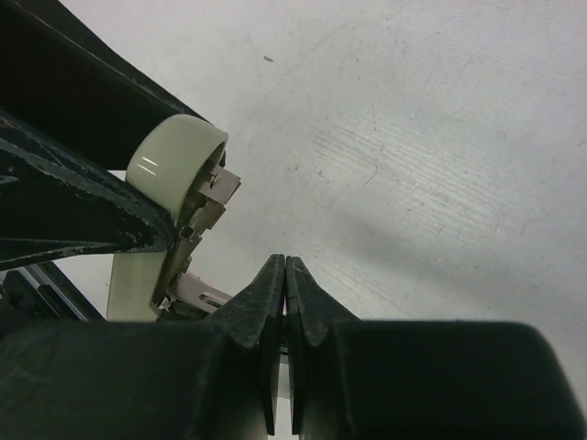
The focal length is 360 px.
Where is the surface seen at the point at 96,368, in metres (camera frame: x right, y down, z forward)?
(-0.016, 0.013, 0.030)

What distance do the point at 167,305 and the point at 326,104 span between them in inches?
9.39

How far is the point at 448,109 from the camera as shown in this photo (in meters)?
0.272

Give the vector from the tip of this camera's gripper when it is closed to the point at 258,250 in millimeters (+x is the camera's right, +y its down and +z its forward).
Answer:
(-28, 11, 189)

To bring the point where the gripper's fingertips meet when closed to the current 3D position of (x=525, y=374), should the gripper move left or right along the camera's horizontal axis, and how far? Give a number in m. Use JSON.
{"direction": "right", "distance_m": 0.023}

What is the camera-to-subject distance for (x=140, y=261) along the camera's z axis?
109 mm

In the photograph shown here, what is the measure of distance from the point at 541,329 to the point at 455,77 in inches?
7.43

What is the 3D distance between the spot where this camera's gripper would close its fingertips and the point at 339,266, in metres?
0.160

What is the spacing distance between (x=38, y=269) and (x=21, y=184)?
51.1 centimetres

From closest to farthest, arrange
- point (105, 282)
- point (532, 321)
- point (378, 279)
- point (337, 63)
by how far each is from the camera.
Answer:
point (532, 321), point (378, 279), point (337, 63), point (105, 282)

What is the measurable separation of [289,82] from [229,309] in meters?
0.289

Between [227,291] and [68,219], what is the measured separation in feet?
0.889

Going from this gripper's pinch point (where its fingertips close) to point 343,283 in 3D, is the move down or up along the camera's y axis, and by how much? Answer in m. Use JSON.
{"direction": "down", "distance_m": 0.035}

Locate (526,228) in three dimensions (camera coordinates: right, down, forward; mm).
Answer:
(160, 7, 245)

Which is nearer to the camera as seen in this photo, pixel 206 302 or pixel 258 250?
pixel 206 302

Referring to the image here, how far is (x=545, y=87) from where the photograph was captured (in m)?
0.245

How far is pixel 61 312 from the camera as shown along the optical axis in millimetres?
465

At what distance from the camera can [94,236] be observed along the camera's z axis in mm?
91

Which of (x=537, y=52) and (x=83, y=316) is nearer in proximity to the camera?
(x=537, y=52)

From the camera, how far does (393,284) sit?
0.281 meters

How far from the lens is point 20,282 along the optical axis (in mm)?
496

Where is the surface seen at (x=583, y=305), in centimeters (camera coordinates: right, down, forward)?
(18.7, 5.6, 22.8)

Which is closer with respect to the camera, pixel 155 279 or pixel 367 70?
pixel 155 279

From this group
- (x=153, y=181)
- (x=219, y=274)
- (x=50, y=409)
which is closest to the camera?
(x=50, y=409)

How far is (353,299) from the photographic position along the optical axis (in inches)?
11.60

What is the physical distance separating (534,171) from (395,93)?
11.7 centimetres

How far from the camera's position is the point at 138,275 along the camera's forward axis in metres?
0.114
